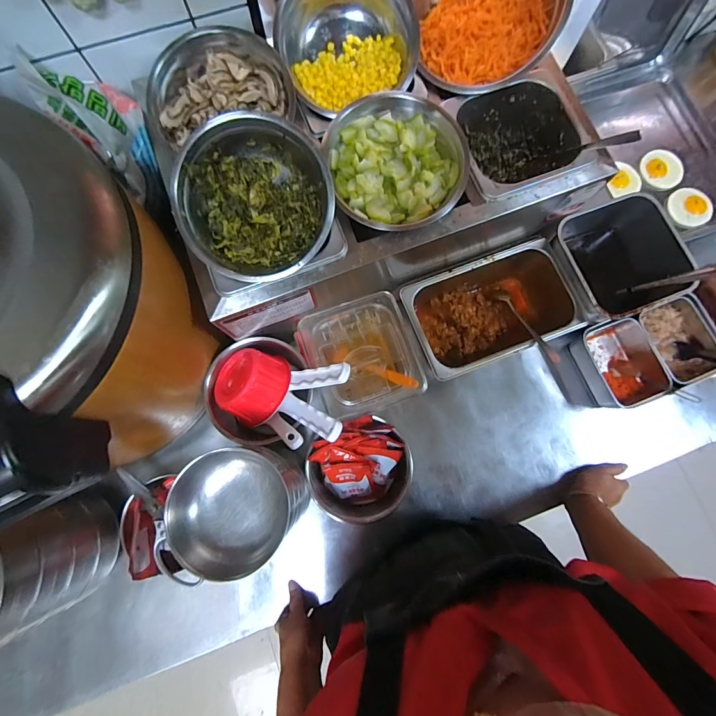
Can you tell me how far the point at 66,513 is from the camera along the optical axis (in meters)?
0.511

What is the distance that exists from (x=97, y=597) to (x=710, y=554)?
2023mm

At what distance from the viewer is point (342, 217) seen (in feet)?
1.552

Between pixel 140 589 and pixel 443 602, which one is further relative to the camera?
pixel 140 589

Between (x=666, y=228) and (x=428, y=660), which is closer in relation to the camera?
(x=428, y=660)

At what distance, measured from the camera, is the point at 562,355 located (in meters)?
0.688

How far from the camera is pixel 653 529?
1.567 m

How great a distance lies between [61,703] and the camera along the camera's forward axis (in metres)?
0.555

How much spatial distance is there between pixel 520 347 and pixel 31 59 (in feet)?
2.467

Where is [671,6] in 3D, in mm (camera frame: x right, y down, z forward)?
(630, -706, 750)

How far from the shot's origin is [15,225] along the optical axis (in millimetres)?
318

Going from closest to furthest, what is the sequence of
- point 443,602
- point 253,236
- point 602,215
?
point 443,602, point 253,236, point 602,215

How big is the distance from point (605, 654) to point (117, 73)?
0.846m

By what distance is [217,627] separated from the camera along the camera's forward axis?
0.573 m

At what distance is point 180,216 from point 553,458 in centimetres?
66.5

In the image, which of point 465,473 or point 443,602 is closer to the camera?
point 443,602

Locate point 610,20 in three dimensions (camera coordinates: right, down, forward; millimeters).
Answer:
(556, -744, 824)

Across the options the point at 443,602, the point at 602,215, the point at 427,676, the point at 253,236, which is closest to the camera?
the point at 427,676

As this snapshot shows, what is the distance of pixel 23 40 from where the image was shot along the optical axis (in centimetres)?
44.8

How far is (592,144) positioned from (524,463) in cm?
48.1

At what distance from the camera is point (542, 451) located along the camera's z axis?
633 mm

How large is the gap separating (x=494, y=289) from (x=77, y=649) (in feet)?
2.926

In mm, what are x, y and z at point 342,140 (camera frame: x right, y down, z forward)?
(-20, -287, 492)
